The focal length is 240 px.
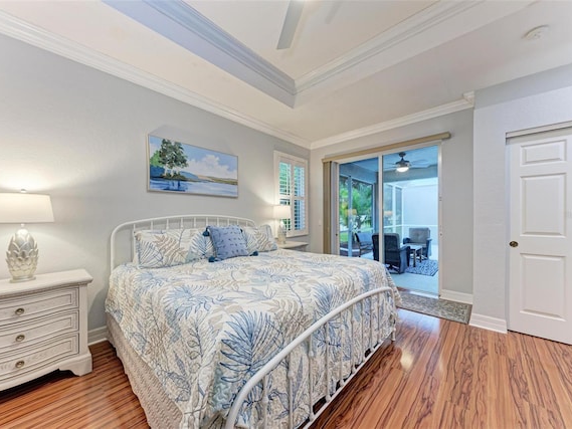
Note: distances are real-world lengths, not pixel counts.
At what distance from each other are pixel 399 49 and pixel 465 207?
2.20 m

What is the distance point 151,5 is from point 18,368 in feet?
9.08

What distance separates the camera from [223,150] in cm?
333

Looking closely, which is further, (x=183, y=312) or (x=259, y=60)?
(x=259, y=60)

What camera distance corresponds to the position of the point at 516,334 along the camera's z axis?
254 cm

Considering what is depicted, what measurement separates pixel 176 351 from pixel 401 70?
306 cm

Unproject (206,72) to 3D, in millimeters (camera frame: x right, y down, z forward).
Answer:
(-836, -1483, 2499)

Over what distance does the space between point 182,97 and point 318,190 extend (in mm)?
2895

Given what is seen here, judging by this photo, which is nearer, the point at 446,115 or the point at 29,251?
the point at 29,251

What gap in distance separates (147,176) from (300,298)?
2.21m

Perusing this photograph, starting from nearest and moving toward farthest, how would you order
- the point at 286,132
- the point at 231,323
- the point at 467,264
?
the point at 231,323 → the point at 467,264 → the point at 286,132

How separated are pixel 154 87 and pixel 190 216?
4.87 ft

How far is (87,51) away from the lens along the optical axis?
214 cm

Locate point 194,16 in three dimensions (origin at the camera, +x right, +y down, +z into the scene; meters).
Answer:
(-0.79, -1.71, 2.06)

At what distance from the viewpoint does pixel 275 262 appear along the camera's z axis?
91.3 inches

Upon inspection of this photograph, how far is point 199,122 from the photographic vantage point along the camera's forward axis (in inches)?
120

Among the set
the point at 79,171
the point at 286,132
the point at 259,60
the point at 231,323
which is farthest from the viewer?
the point at 286,132

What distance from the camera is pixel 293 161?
455 cm

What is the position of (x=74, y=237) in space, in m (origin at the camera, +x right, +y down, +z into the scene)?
(-1.90, 0.21, 2.11)

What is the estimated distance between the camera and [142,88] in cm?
255

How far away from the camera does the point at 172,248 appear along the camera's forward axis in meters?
2.25

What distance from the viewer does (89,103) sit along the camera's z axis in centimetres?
220

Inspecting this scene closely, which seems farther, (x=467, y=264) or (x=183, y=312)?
(x=467, y=264)
